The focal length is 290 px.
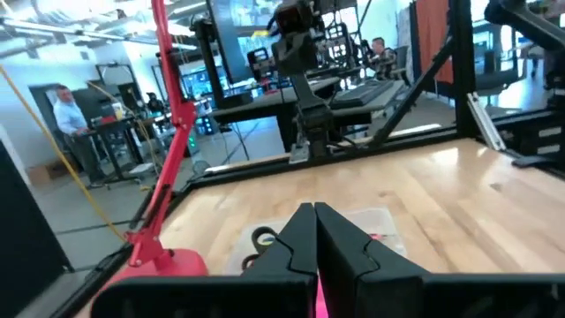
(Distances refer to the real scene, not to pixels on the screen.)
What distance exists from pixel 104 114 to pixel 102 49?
1183 mm

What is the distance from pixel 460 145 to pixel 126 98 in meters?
4.569

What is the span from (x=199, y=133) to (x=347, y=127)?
4000 mm

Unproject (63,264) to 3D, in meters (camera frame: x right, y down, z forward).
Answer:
(-1.764, 0.817, 2.248)

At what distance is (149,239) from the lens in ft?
1.261

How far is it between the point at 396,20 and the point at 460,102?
4.378 m

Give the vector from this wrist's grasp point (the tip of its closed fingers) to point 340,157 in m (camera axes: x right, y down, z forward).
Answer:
(0.131, -0.030, 0.616)

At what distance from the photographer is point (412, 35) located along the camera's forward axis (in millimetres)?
4465

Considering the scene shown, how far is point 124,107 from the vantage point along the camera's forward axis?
13.529 ft

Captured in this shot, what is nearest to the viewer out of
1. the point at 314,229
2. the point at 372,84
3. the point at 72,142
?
the point at 314,229

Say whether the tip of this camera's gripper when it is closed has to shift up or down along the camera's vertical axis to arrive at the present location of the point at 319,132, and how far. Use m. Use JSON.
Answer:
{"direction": "up", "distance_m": 0.095}

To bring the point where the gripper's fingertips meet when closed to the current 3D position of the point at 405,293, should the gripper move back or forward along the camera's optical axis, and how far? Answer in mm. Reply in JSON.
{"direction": "back", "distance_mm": 68}

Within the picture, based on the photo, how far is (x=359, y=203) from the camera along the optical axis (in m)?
0.508

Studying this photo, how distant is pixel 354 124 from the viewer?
3.403 feet

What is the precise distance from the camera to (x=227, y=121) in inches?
50.54

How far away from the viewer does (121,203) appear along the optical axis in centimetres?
344.3

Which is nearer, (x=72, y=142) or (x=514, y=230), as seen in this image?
(x=514, y=230)

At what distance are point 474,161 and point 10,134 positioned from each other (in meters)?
5.260

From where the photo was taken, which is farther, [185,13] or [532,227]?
[185,13]

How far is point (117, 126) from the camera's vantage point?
4.054 m

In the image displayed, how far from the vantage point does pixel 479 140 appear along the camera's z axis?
640mm

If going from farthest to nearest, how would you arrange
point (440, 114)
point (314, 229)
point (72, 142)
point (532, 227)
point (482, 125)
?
point (72, 142) > point (440, 114) > point (482, 125) > point (532, 227) > point (314, 229)

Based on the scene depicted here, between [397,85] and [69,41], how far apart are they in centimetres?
523.3

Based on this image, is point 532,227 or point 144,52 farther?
point 144,52

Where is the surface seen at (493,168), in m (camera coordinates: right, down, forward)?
(0.375, 0.012, 0.509)

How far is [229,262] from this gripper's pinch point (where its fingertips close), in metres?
0.341

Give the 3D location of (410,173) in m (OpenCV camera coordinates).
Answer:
(0.252, 0.024, 0.570)
